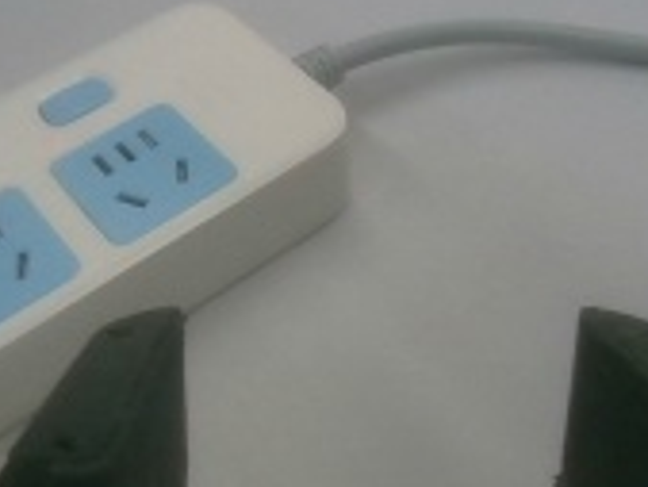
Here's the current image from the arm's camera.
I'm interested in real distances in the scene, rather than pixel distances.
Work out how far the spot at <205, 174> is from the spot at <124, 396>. about 11.9 centimetres
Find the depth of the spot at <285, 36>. about 26.9 centimetres
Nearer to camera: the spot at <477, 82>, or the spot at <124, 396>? the spot at <124, 396>
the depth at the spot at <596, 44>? about 25.7 centimetres
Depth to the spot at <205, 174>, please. about 19.4 centimetres
